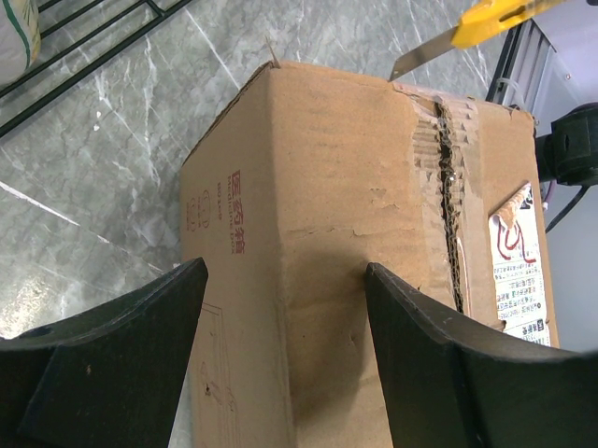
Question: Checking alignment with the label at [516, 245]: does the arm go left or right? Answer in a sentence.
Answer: From the hand's current position, the label at [516, 245] is to the right.

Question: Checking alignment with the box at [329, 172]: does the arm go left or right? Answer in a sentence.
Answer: From the hand's current position, the box at [329, 172] is to the right.

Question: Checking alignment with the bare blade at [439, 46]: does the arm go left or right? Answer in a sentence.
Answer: From the hand's current position, the bare blade at [439, 46] is to the right.

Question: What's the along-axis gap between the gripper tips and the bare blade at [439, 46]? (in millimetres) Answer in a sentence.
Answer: The fingertips would come level with the bare blade at [439, 46] after a forward move of 75 millimetres.

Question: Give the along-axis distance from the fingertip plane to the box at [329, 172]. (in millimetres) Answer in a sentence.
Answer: The forward distance from the fingertips along the gripper's pointing direction to the box at [329, 172] is 28 millimetres.

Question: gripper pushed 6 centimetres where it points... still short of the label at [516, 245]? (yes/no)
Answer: no

